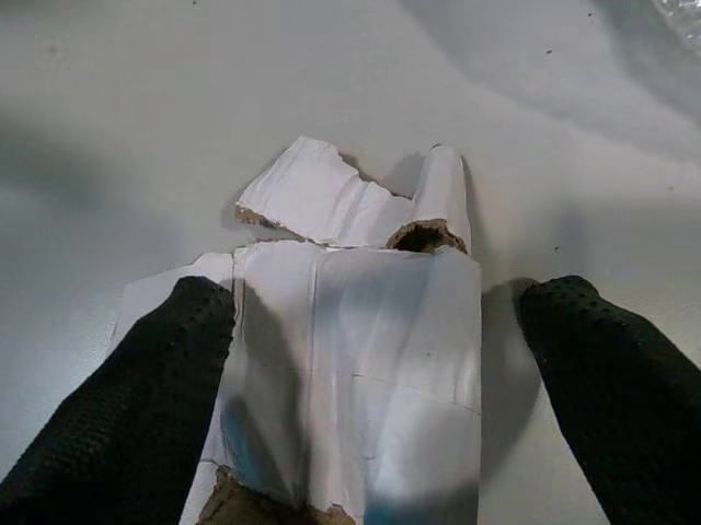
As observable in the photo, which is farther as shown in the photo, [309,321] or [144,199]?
[144,199]

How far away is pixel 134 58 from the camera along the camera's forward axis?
4.80 inches

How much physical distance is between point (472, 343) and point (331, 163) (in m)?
0.053

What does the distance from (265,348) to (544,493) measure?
0.215ft

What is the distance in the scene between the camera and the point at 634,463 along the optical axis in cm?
6.4

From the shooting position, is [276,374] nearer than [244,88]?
Yes

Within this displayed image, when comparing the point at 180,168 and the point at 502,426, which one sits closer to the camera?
the point at 502,426

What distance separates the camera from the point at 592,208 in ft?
0.346

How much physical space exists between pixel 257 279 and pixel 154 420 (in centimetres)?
4.3

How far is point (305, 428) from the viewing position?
0.281 ft

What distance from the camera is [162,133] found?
119mm

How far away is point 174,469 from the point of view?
2.66 inches

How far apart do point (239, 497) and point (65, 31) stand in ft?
0.429

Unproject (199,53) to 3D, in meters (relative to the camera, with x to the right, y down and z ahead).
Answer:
(-0.041, -0.056, 0.120)

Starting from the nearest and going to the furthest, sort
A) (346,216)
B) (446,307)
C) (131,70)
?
1. (446,307)
2. (346,216)
3. (131,70)

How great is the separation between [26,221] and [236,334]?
6.6 cm

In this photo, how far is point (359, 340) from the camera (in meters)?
0.082

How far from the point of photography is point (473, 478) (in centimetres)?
7.3

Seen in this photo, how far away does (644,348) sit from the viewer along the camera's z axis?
0.065 meters

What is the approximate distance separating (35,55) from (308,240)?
0.316 feet

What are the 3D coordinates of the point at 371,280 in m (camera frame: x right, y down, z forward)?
(0.004, 0.004, 0.086)

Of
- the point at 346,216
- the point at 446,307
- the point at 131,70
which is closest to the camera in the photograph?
the point at 446,307

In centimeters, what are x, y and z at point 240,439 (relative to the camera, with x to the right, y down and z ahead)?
(-2.3, 3.8, 9.4)
